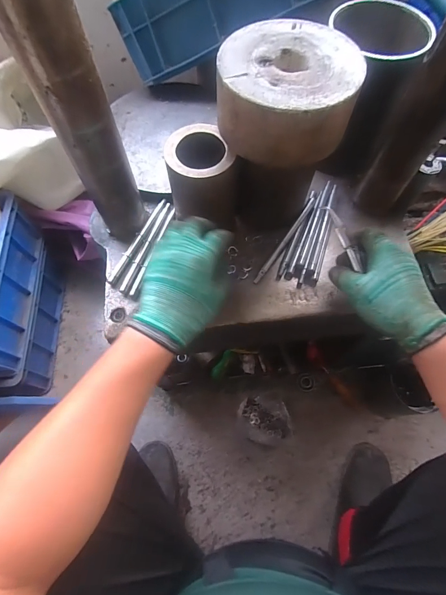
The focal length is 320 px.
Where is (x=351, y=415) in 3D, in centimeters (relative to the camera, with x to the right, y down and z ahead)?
(32.5, 30.0, 81.2)

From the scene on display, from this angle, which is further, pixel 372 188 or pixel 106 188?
pixel 372 188

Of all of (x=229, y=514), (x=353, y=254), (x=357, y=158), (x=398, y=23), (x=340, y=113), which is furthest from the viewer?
(x=229, y=514)

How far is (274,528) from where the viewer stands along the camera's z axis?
71.7 cm

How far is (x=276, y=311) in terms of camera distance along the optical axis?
17.59 inches

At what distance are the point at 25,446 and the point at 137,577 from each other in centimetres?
21.5

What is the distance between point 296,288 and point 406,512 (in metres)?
0.315

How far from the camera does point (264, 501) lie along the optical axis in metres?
0.736

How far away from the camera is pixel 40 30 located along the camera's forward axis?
0.809 feet

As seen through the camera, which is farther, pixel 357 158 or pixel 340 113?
pixel 357 158

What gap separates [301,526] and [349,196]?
70.9 cm

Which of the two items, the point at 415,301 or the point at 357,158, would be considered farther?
the point at 357,158

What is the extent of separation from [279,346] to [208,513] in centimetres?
41.2

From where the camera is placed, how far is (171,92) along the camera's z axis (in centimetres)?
59.5

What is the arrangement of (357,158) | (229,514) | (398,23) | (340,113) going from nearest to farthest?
1. (340,113)
2. (398,23)
3. (357,158)
4. (229,514)

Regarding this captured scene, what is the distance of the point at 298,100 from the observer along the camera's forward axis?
296 millimetres

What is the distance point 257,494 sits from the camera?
2.432 ft

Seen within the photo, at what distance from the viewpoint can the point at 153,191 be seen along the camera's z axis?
508 millimetres

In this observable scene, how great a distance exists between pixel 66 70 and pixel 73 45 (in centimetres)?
2.0

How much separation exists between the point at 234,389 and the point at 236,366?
5.9 cm

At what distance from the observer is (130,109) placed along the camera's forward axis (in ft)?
1.929

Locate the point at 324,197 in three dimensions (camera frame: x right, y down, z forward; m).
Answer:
(0.160, -0.157, 0.502)

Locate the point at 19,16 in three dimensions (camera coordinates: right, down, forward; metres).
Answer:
(-0.149, -0.206, 0.235)
